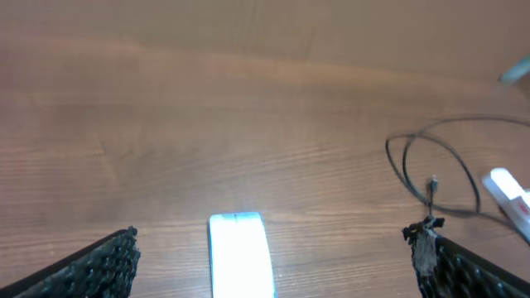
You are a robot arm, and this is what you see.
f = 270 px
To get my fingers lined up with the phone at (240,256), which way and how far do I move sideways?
Left by 3.2 centimetres
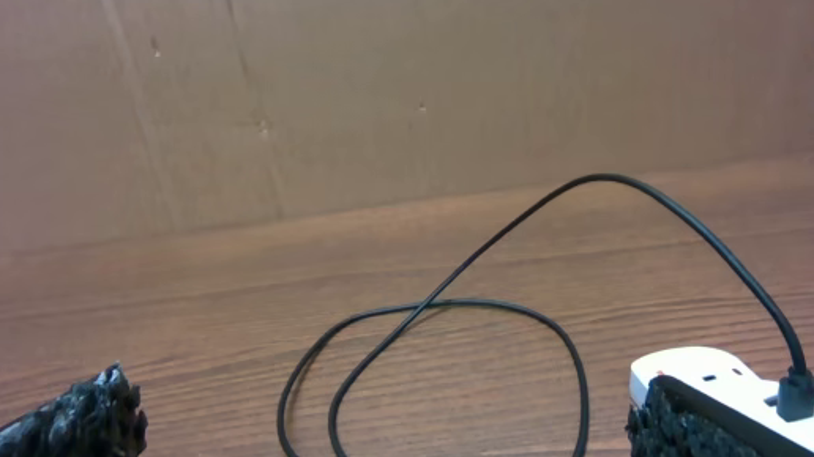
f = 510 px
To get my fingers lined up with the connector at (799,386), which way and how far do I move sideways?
Right by 17.1 centimetres
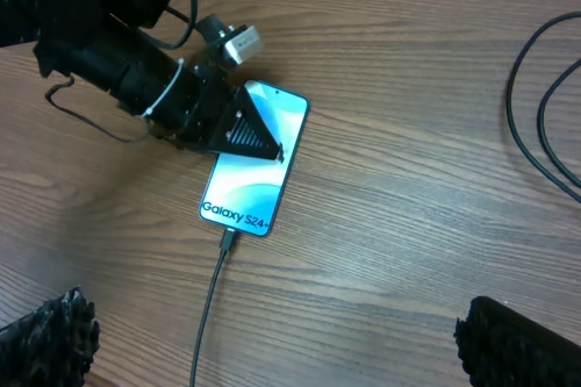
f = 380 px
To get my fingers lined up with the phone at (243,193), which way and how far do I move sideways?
Left by 4.6 centimetres
